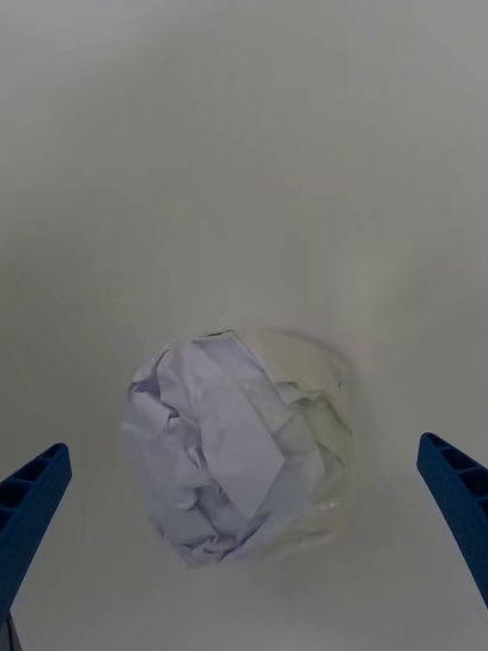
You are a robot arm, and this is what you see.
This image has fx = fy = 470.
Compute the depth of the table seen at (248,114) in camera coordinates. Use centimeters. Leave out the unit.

19.8

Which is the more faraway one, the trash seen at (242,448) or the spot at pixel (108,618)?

spot at pixel (108,618)

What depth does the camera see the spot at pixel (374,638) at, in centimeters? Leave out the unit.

18.1

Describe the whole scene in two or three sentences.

A crumpled ball of white paper, with a yellowish tint on its right side, sits on a plain pale surface. The tips of two blue gripper fingers show at the left and right edges of the photo. The rest of the surface is mostly bare and dimly lit.

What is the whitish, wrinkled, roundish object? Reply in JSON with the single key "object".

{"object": "crumpled ball of paper"}

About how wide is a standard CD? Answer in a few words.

About 12 centimetres.

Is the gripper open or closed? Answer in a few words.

It is open.

